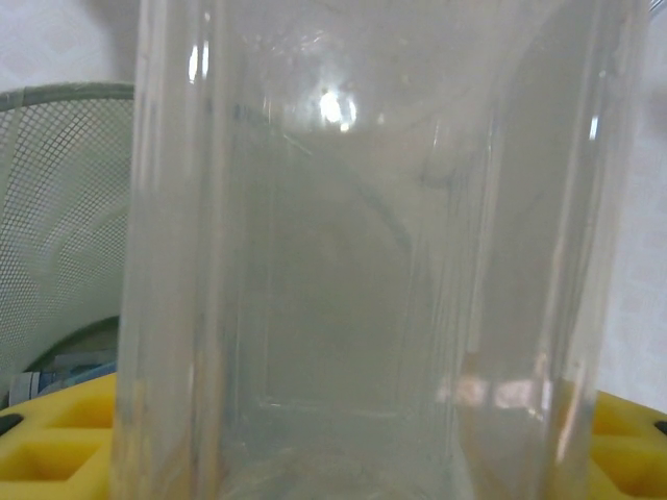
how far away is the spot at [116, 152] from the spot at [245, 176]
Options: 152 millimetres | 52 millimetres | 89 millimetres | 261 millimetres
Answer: 89 millimetres
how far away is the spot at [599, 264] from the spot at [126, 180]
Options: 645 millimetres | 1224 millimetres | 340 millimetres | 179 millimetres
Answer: 645 millimetres
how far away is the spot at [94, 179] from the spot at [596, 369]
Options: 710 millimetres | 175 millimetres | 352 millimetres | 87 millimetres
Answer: 710 millimetres
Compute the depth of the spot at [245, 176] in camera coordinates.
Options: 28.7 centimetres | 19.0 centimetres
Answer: 19.0 centimetres
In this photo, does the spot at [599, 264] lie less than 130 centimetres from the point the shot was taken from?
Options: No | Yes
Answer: Yes
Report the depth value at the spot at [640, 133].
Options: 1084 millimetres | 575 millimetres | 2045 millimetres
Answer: 575 millimetres
